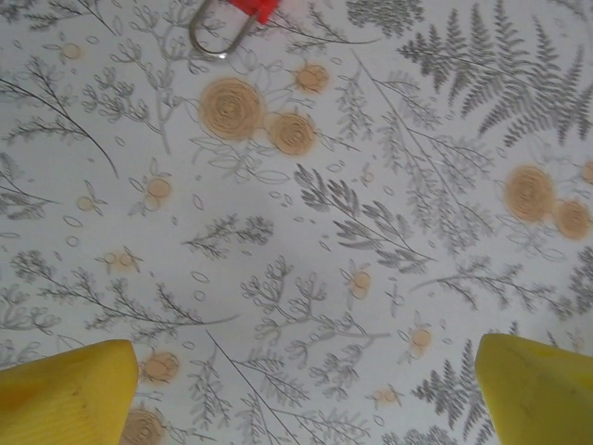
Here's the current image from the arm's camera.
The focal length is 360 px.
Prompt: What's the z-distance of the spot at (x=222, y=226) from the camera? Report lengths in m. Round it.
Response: 0.22

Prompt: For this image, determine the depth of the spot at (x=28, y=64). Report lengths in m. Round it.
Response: 0.21

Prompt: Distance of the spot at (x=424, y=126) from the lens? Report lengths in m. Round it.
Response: 0.25

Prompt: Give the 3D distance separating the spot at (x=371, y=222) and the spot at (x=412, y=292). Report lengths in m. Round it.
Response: 0.06

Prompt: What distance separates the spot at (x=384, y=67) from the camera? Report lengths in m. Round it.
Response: 0.24

